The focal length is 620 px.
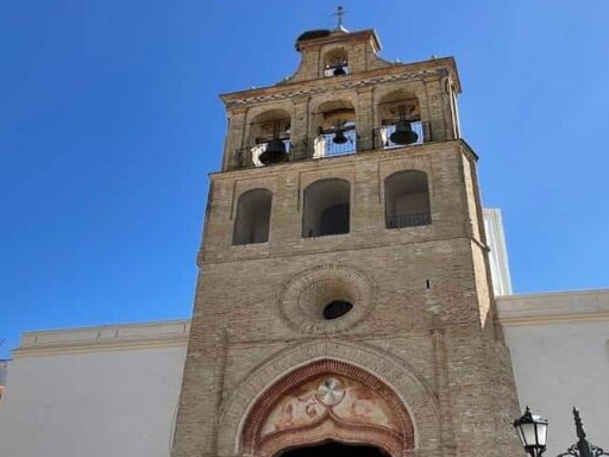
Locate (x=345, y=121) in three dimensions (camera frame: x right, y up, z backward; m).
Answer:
(1.16, 2.93, -17.29)

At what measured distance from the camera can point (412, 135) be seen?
50.3ft

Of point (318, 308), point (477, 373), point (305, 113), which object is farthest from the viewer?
point (305, 113)

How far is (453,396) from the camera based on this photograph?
35.2ft

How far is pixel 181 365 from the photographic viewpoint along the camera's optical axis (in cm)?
1327

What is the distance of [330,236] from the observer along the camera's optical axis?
14183 mm

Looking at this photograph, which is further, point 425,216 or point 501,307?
point 425,216

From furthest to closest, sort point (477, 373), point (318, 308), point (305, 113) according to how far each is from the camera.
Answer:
point (305, 113), point (318, 308), point (477, 373)

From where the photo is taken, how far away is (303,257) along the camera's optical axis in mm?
13624

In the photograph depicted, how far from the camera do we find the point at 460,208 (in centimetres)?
1327

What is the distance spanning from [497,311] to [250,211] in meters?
6.66

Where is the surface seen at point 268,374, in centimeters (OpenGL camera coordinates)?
(-71, -288, -1201)

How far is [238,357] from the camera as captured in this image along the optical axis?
40.8 feet

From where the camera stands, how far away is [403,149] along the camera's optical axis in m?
14.8

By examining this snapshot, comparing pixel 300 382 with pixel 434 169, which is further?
pixel 434 169

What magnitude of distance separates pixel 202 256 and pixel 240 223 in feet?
4.84

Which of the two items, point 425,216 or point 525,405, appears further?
point 425,216

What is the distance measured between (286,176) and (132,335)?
17.1 feet

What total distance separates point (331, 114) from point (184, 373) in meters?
8.34

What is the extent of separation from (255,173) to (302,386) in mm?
5765

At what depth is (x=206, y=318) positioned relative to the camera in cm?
1322

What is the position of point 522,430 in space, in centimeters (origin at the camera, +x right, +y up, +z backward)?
(246, -227, -674)

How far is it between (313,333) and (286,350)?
638 millimetres
